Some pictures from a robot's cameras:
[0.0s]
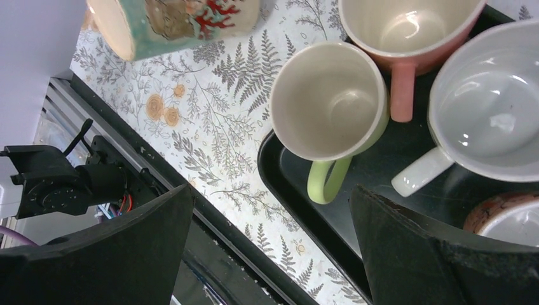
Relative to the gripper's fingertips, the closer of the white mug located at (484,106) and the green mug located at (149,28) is the green mug.
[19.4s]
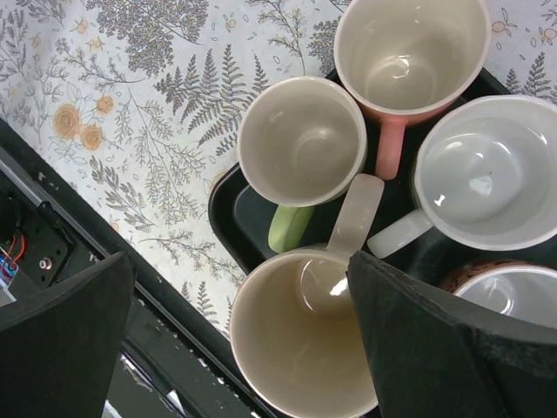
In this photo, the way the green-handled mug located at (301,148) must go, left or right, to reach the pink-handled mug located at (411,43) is right.
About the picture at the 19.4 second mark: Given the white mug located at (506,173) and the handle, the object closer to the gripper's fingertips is the handle.
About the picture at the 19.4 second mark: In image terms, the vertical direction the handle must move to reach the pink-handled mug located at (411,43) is up.
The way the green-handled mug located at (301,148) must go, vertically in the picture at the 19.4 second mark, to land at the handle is down.
